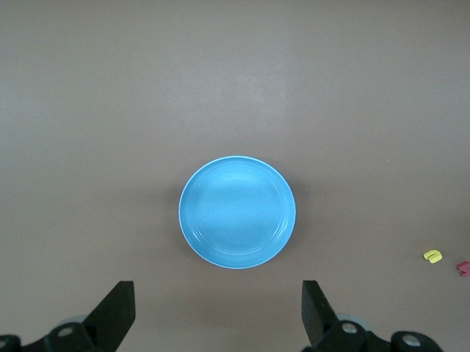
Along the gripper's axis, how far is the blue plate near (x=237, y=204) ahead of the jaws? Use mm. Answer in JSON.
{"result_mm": 337}
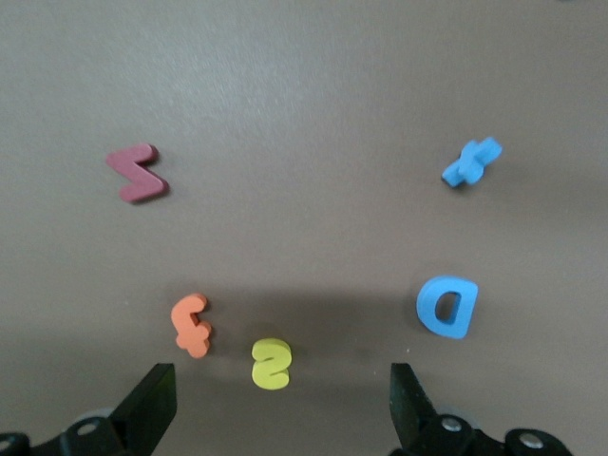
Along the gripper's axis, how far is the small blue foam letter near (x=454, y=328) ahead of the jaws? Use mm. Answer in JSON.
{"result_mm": 30}
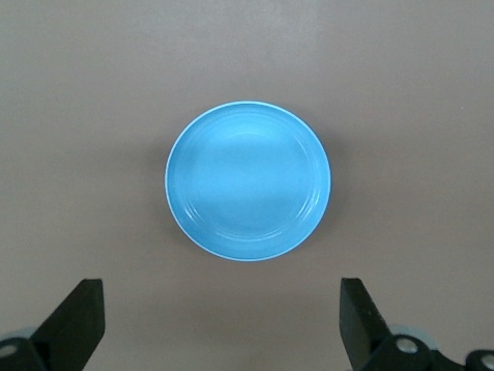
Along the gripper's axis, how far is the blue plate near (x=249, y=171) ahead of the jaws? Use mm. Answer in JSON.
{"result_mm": 336}
